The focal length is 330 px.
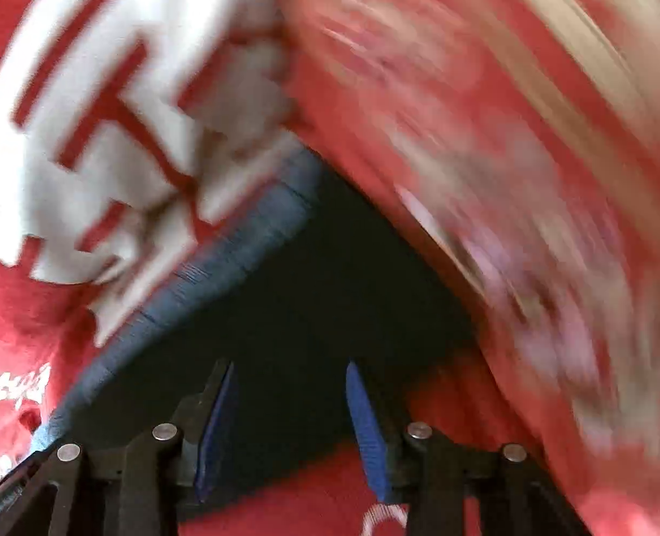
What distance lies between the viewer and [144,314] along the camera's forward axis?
251mm

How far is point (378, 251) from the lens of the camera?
0.638 ft

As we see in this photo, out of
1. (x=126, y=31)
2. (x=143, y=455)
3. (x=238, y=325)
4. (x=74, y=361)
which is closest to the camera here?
(x=143, y=455)

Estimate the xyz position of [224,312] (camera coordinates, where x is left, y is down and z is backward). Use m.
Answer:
(0.073, 0.031, -0.223)

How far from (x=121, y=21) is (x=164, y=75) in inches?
1.89

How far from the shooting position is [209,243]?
244mm

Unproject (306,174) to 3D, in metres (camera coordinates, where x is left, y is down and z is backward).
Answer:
(0.015, -0.065, -0.227)

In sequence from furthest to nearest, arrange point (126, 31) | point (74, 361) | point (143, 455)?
point (74, 361)
point (126, 31)
point (143, 455)

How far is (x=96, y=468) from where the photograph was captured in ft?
0.182

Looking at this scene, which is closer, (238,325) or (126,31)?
(126,31)

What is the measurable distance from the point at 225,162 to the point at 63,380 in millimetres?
321

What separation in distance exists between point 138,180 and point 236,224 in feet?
0.265

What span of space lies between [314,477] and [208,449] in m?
0.136

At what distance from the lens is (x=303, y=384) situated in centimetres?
19.2

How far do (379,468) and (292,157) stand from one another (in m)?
0.214

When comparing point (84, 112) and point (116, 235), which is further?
point (116, 235)

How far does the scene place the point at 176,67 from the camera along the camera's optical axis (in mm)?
156

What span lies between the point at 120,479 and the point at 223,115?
21.2 cm

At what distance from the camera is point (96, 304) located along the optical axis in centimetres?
28.0

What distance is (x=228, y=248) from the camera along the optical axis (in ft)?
0.772

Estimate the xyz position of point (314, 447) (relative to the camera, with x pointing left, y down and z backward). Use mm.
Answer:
(7, 108, -180)

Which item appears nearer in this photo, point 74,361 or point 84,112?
point 84,112

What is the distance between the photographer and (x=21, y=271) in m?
0.190
